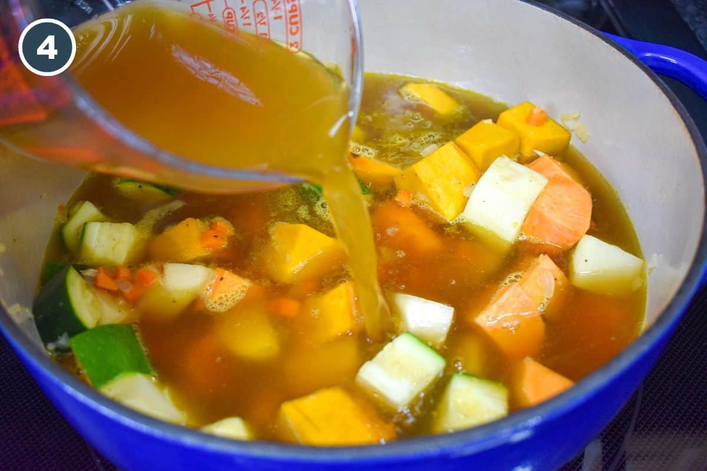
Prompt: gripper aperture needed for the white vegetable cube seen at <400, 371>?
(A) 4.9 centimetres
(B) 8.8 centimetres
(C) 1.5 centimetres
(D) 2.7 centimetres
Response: (D)

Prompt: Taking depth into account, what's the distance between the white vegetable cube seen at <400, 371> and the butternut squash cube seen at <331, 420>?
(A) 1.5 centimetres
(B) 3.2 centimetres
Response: (B)

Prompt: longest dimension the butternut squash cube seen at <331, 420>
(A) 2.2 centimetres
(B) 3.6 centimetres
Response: (B)

